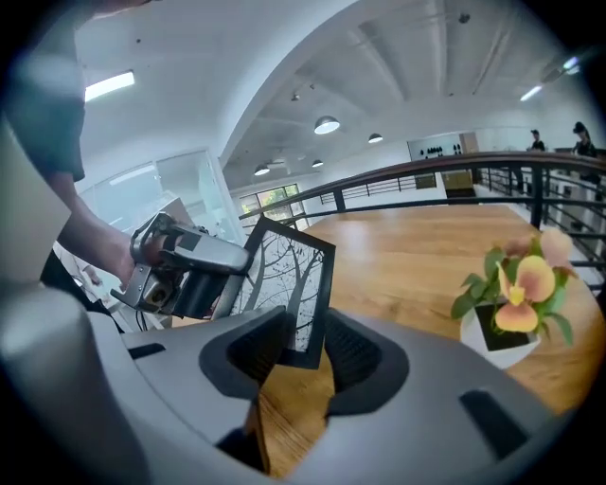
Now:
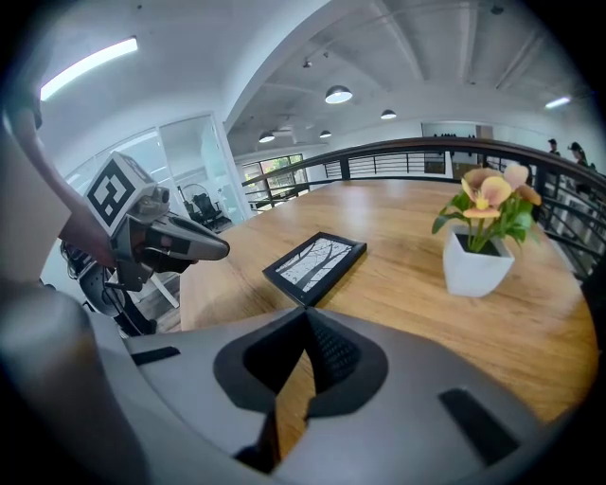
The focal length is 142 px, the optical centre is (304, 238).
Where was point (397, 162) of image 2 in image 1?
[389, 185]
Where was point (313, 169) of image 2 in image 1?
[309, 201]
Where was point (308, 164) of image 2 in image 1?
[303, 197]
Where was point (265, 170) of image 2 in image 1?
[262, 201]
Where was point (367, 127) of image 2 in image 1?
[357, 153]
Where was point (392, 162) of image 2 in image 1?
[384, 186]
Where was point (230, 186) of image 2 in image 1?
[227, 219]
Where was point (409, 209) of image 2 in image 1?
[414, 251]
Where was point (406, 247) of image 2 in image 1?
[416, 311]
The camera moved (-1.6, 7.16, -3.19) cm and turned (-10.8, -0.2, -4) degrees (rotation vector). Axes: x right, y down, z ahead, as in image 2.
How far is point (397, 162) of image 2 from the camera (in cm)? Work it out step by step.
Match in image 1: (389, 185)
Lens distortion: too large to triangulate
Depth ≈ 430.7 cm
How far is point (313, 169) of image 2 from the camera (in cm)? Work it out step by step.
Match in image 1: (309, 201)
Lens distortion: small
With the camera's turn undone = (309, 201) rotated by (10.8, 0.2, 4) degrees = (314, 171)
Disparity in y = 171 - 169 = 2 px, too small to triangulate
Depth ≈ 593.7 cm
